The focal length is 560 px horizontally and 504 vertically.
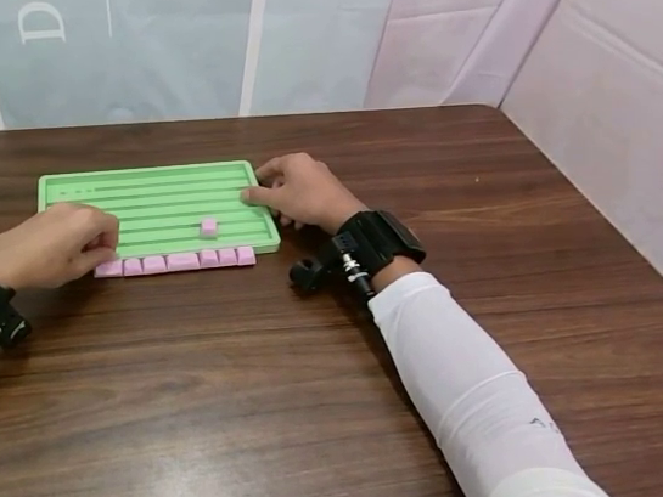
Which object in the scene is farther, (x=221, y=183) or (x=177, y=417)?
(x=221, y=183)

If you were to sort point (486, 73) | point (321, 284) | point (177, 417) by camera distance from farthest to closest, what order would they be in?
1. point (486, 73)
2. point (321, 284)
3. point (177, 417)

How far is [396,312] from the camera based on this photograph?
1.530ft

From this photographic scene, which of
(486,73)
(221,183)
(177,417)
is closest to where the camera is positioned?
(177,417)

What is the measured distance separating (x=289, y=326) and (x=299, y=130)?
0.352m

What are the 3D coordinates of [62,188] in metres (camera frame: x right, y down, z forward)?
(-0.285, -0.074, 0.566)

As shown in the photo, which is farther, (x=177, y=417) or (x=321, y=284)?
(x=321, y=284)

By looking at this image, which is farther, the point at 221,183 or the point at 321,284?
the point at 221,183

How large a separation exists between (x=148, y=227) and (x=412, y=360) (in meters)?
0.284

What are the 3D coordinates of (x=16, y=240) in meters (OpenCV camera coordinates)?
(-0.236, -0.009, 0.389)

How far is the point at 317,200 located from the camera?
0.544 m

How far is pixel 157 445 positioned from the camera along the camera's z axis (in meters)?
0.391

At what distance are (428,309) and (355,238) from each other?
0.096 m

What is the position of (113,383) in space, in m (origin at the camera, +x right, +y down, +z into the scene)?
(-0.172, 0.120, 0.419)

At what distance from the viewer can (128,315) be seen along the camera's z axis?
0.475 metres

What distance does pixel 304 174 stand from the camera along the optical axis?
1.857 ft

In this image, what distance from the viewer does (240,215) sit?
57.9 centimetres

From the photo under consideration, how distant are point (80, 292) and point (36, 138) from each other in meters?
0.294

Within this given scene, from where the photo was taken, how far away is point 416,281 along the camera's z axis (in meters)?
0.480

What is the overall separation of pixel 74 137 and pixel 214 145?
174 mm

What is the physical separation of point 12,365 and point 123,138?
0.368 m

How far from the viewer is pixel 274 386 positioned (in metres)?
0.452

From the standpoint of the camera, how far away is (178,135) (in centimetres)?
69.3
